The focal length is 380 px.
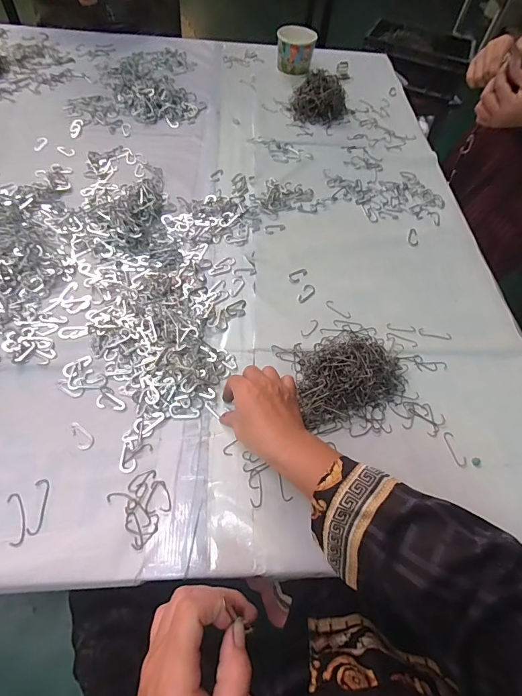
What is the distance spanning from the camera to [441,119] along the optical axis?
1331 mm

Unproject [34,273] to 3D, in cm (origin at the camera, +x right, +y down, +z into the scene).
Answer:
(-32.6, -10.8, 55.0)

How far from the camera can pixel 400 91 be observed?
0.94m

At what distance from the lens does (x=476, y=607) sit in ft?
0.86

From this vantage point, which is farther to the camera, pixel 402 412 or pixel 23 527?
pixel 402 412

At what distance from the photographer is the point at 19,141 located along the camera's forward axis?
2.430 feet

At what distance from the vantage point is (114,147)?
0.74 meters

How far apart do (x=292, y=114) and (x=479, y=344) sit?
0.64 meters

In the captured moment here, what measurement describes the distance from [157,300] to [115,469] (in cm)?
22.7

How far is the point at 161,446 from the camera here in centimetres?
43.6

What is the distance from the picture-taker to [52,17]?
3.727 feet

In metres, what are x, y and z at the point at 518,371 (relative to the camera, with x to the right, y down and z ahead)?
(0.356, 0.032, 0.529)

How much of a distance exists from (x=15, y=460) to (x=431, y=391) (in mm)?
503

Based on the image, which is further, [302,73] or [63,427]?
[302,73]

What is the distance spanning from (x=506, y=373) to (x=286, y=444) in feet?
1.18

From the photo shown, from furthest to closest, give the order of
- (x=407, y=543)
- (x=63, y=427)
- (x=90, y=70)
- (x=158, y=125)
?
1. (x=90, y=70)
2. (x=158, y=125)
3. (x=63, y=427)
4. (x=407, y=543)

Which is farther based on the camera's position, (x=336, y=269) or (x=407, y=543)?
(x=336, y=269)

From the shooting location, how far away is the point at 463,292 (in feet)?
2.00

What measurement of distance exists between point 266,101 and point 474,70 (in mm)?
431

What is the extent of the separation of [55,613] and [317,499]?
3.452 feet

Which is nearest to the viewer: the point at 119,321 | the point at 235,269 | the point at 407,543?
the point at 407,543

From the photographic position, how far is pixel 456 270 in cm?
63.4

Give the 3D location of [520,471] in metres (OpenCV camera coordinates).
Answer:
(0.310, 0.148, 0.457)
